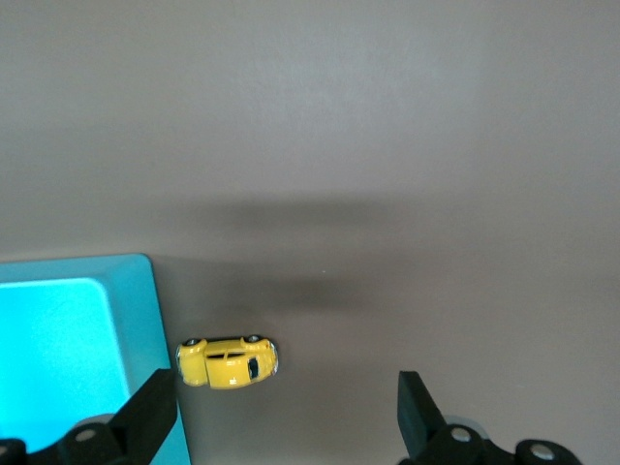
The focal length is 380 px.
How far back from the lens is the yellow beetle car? 0.394 meters
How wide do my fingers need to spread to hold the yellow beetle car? 0.051 meters
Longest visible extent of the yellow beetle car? 0.108 meters
